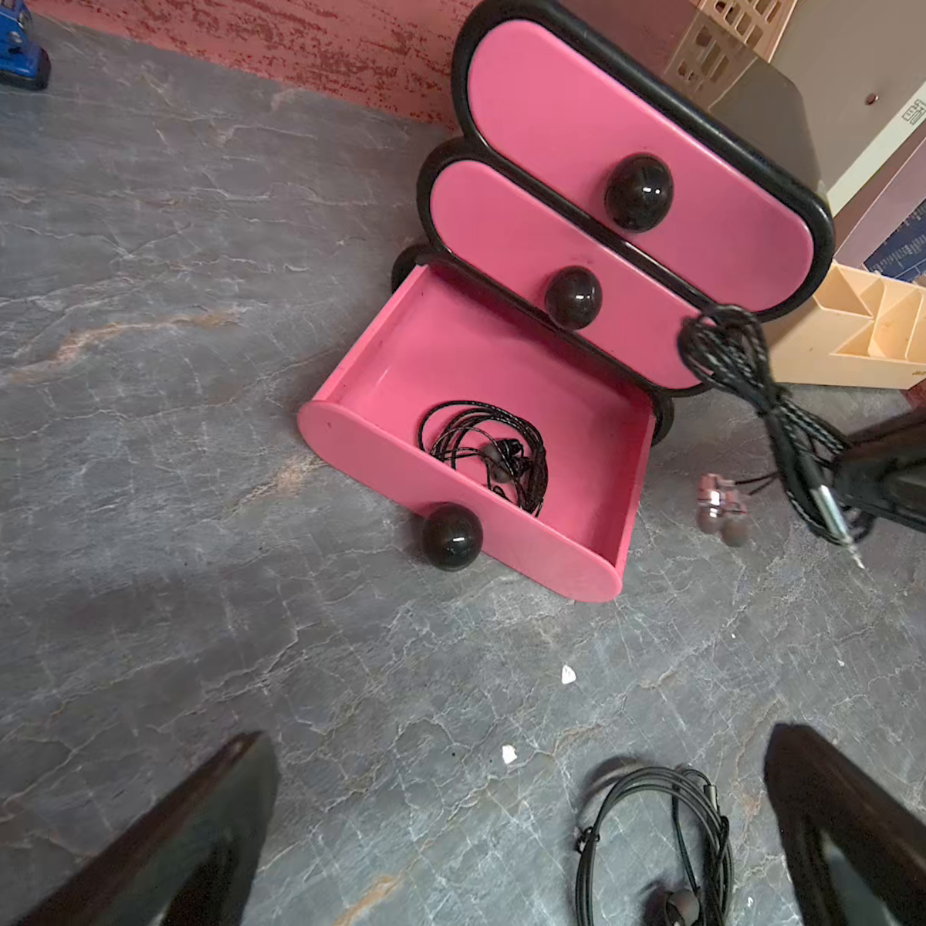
Q: lateral delta fingertips to the pink bottom drawer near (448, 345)
Use cm.
A: 4.7cm to the left
Q: In the approach direction, what's the distance between the fingertips and the pink bottom drawer in cm?
A: About 26.4cm
